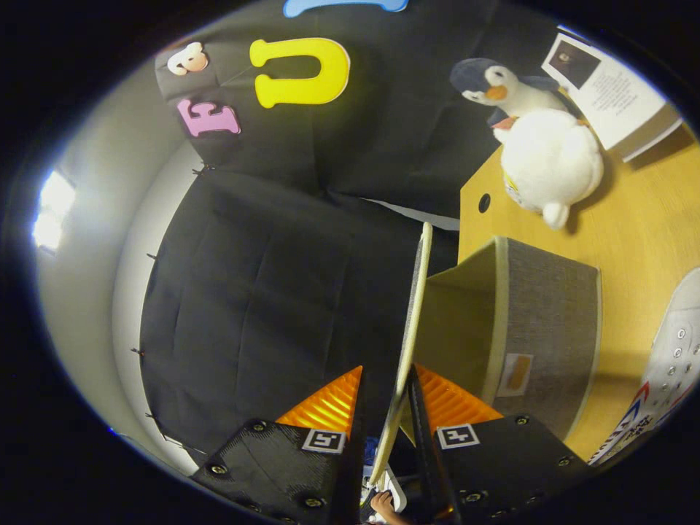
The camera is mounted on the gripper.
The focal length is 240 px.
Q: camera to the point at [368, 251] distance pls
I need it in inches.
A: 40.8
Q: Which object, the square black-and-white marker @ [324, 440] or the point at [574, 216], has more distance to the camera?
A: point at [574, 216]
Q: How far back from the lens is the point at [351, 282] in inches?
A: 40.3
